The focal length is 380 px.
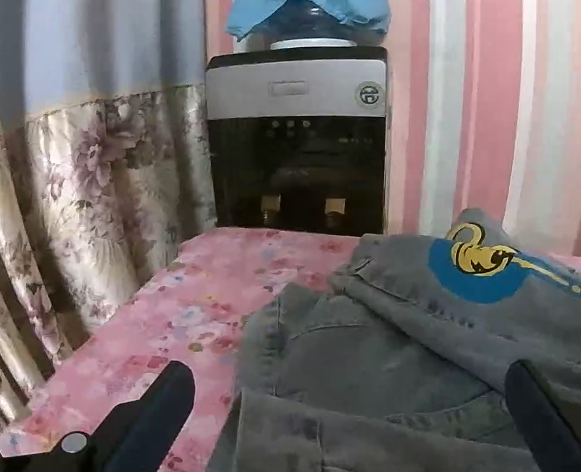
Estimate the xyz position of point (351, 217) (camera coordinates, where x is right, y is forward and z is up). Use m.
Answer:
(0.125, 0.772, 0.038)

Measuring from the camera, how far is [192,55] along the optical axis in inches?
36.77

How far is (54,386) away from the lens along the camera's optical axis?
30.9cm

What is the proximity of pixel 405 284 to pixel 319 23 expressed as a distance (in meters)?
0.61

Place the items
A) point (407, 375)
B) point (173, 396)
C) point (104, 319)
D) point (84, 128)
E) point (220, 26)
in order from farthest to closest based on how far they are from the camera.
point (220, 26) > point (104, 319) > point (84, 128) > point (407, 375) > point (173, 396)

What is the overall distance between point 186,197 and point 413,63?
0.66 metres

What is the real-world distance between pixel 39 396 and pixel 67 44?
488 mm

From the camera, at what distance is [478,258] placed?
1.058 ft

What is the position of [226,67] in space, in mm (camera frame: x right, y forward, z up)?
(-129, 667, 320)

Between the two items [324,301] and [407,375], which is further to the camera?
[324,301]

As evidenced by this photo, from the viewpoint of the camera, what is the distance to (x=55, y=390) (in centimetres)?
30.4

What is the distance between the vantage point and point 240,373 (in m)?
0.32

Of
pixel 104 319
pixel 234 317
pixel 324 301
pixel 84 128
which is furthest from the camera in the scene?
pixel 104 319

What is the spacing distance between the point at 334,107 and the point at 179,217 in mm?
422

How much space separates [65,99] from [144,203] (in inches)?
11.40

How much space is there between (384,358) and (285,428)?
0.15 metres

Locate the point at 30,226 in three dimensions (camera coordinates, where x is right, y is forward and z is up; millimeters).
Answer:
(-433, 521, 23)

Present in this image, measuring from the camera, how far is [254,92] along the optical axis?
2.209 ft

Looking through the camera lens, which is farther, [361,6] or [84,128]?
[361,6]

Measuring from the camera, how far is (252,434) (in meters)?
0.16

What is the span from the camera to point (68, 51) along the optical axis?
1.528ft

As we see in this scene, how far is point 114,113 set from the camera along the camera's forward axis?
623 mm

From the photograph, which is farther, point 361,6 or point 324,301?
point 361,6
